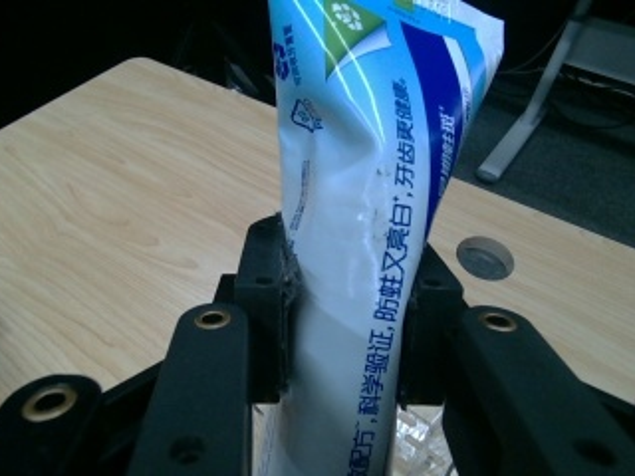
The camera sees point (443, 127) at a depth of 7.9 cm.
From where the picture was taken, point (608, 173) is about 142.5 cm away.
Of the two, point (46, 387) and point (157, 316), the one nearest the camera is point (46, 387).
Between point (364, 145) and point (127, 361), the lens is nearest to point (364, 145).
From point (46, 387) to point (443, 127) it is 7.6 cm.
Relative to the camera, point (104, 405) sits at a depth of 6.1 cm.
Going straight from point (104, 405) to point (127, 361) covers 29.0 cm.
